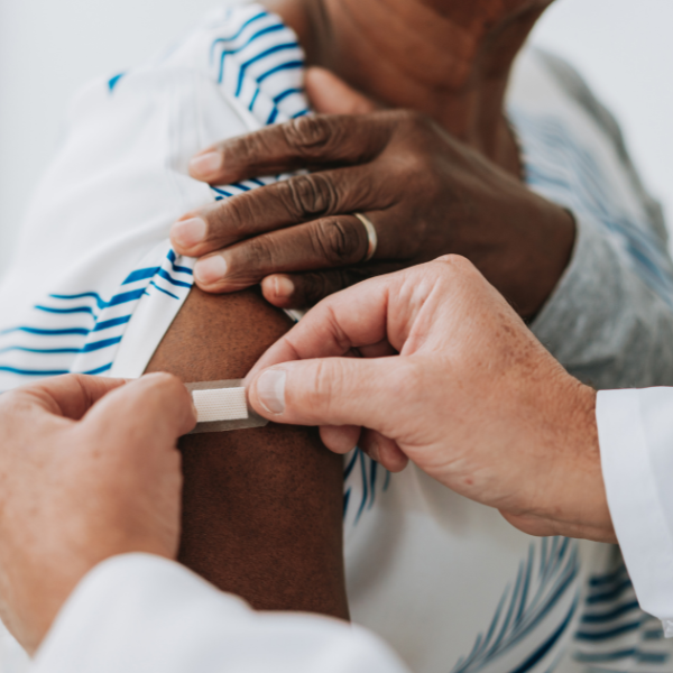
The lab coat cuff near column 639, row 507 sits 38.3 centimeters from the camera.
